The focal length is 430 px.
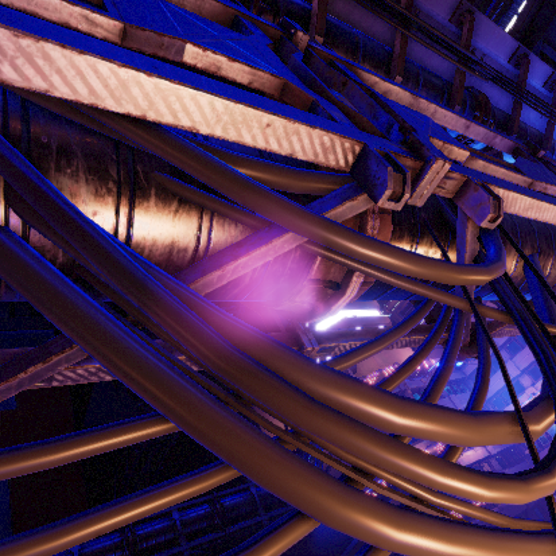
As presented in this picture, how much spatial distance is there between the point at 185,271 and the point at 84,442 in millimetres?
1011

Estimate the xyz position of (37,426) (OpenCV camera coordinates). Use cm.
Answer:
(-1858, 1163, 3460)

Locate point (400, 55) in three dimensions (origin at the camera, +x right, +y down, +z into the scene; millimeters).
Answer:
(1791, -3184, 6302)

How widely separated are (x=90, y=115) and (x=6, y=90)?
1.93 ft

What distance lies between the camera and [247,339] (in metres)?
2.01

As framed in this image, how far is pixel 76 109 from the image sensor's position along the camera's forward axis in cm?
219

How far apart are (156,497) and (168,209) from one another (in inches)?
61.9

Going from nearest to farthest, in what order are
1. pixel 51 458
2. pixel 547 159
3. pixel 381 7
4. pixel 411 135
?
pixel 51 458, pixel 411 135, pixel 381 7, pixel 547 159

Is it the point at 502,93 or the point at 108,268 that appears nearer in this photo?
the point at 108,268

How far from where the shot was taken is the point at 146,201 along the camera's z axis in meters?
2.55

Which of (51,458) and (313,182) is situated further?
(313,182)

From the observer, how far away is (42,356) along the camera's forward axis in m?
2.47

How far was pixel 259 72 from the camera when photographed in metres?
2.86

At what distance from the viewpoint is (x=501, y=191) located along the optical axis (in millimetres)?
3445

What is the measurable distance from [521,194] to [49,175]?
11.5 ft

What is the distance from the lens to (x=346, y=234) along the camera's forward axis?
6.70 ft

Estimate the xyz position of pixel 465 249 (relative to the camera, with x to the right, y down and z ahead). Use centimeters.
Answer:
(156, -23, 347)

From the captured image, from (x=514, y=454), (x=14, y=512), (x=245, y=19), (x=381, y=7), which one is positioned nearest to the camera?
(x=245, y=19)

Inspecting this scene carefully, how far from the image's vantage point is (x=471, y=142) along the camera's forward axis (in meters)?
8.12

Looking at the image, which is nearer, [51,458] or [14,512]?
[51,458]

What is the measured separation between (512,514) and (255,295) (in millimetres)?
37806

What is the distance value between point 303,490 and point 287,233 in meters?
1.36

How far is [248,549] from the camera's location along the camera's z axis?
181cm
